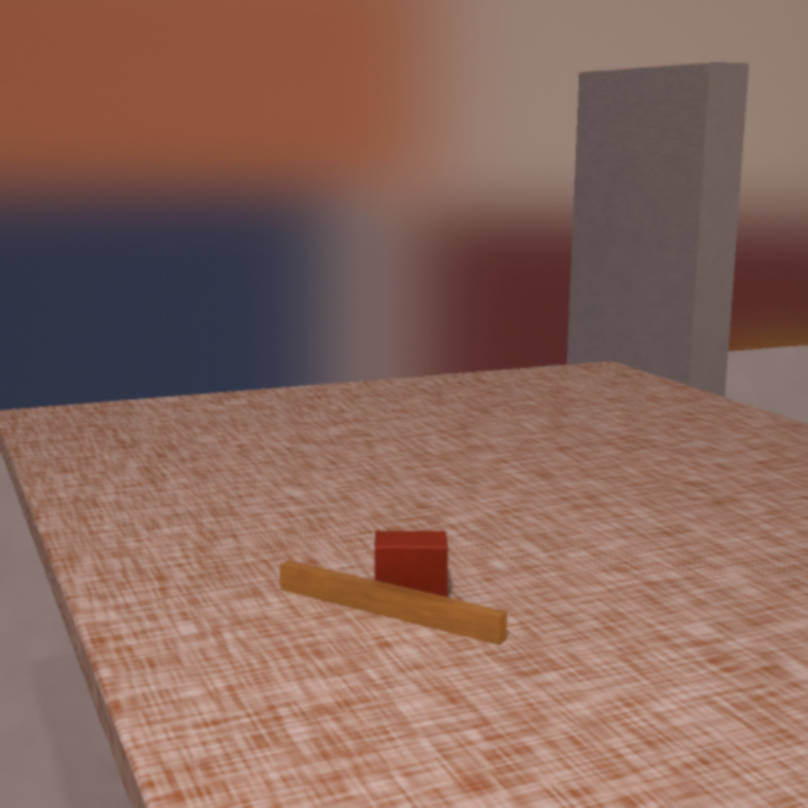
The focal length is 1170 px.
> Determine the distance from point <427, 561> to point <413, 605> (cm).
4.2
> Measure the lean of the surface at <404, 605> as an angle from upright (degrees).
0
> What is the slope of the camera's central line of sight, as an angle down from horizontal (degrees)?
13
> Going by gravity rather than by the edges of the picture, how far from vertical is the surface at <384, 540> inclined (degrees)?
89
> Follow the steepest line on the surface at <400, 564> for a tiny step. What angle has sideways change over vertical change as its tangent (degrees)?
0
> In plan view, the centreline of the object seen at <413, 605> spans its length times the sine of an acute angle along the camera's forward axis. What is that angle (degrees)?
31
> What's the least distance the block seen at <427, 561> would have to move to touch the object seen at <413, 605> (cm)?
0.6
